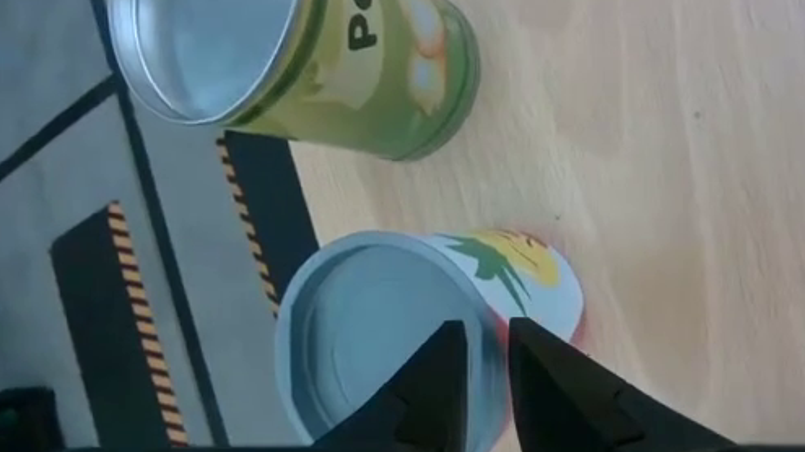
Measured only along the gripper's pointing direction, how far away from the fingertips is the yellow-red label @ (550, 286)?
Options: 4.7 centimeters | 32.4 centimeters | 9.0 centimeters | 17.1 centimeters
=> 4.7 centimeters
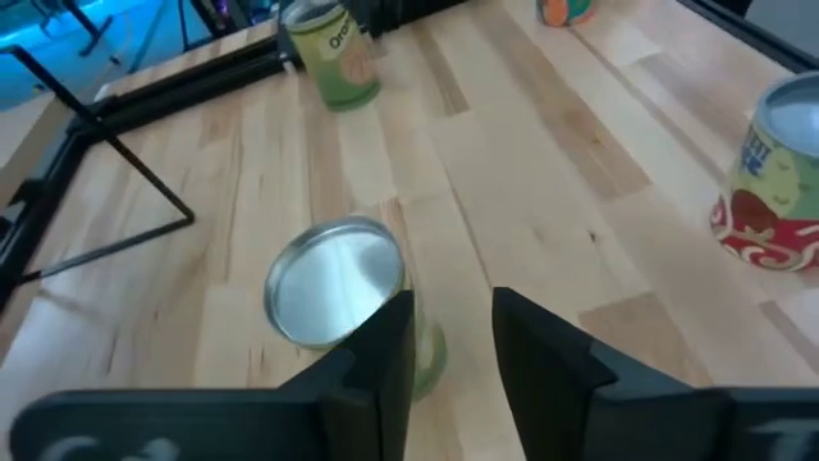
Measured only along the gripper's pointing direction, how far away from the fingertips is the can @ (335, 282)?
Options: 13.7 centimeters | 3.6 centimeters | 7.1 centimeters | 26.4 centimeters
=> 7.1 centimeters
